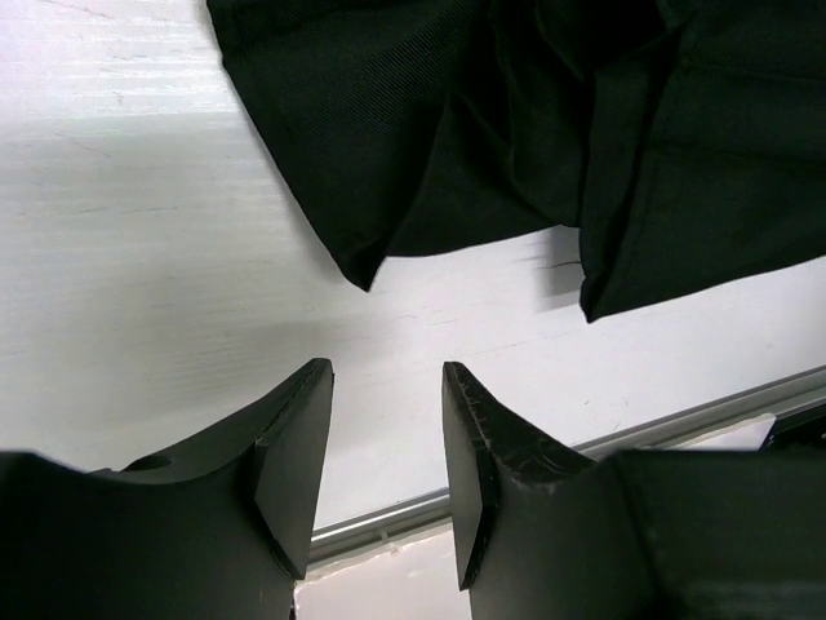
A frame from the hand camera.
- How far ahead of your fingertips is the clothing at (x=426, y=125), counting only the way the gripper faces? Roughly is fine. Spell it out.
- seven centimetres
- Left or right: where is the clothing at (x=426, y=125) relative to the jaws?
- right
